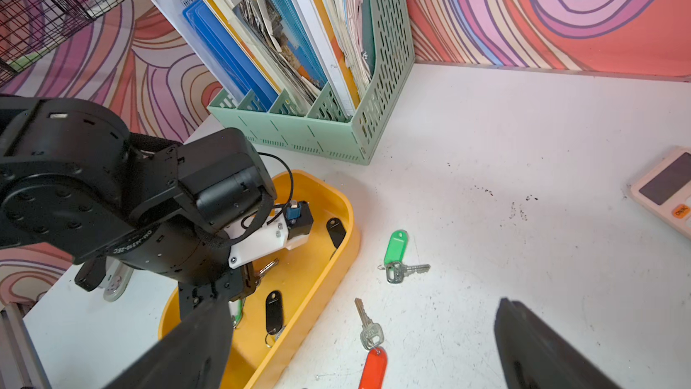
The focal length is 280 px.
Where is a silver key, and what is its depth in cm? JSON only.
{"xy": [398, 270], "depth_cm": 34.4}
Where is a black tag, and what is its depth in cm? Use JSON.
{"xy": [274, 310], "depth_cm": 35.7}
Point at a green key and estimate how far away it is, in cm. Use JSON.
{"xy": [398, 241], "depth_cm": 36.3}
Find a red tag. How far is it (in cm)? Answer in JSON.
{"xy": [373, 373], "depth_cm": 29.1}
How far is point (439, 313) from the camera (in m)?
0.306
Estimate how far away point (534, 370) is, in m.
0.075
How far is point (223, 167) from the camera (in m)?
0.221
